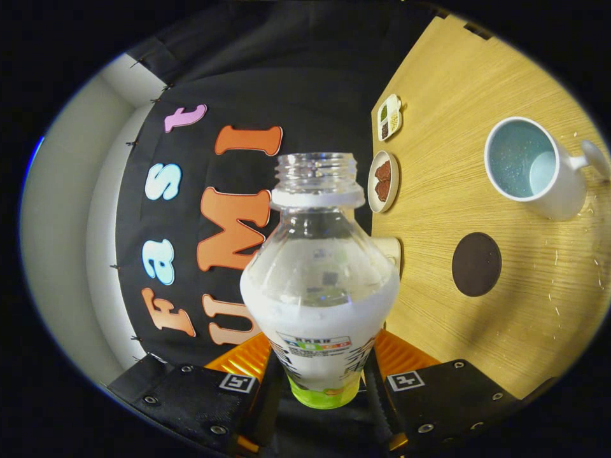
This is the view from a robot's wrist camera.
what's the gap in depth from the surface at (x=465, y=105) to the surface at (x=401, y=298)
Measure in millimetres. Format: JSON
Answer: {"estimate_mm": 212}
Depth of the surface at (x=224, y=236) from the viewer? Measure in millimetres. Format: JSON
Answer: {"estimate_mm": 744}
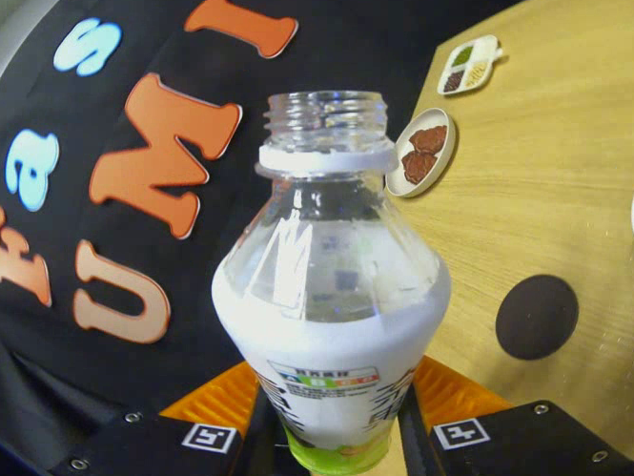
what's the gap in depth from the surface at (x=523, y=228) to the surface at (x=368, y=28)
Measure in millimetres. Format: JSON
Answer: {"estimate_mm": 325}
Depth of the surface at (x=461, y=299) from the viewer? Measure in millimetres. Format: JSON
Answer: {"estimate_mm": 361}
